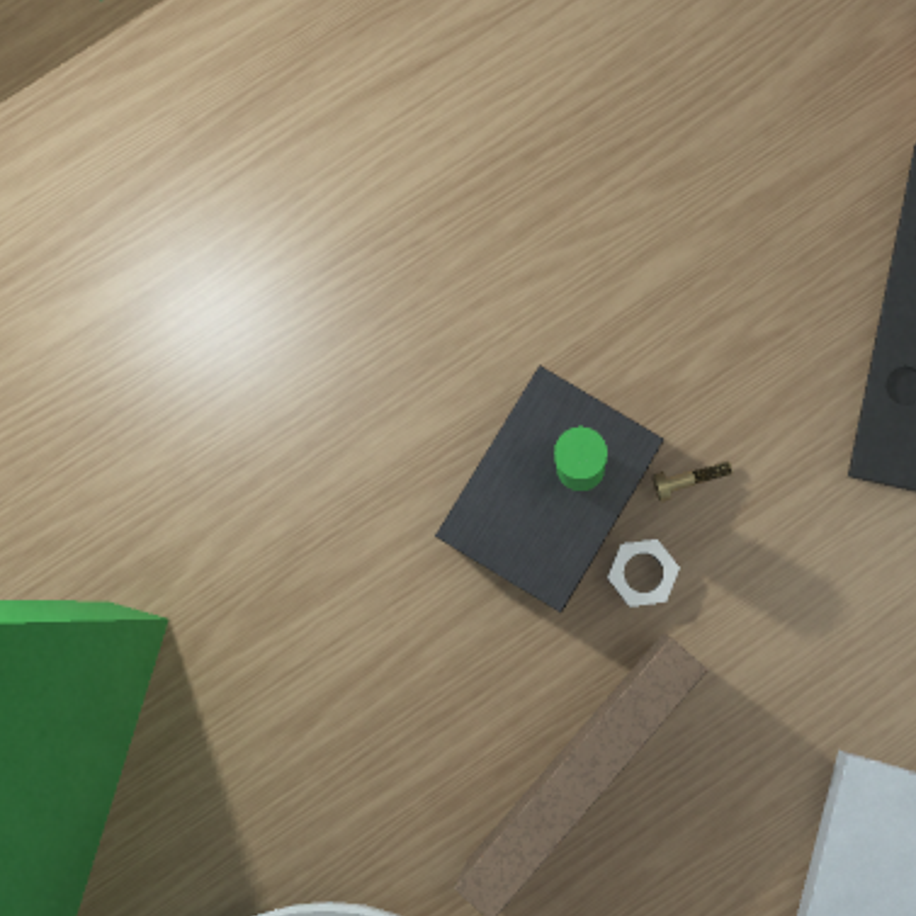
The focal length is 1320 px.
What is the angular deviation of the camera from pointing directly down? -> 8 deg
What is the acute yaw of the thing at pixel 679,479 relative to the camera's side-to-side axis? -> 15 deg
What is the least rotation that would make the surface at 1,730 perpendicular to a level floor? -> 0 deg
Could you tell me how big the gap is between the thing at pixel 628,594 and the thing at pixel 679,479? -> 20 mm
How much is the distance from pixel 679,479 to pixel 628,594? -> 65 mm
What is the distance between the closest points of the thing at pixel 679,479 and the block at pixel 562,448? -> 4 mm
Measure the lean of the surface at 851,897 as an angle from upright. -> 90 deg
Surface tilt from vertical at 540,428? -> 90 deg
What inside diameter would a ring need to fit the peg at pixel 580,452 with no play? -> 23 mm
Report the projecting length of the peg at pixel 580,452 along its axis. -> 62 mm
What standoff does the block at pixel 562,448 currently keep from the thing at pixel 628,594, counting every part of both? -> 8 mm
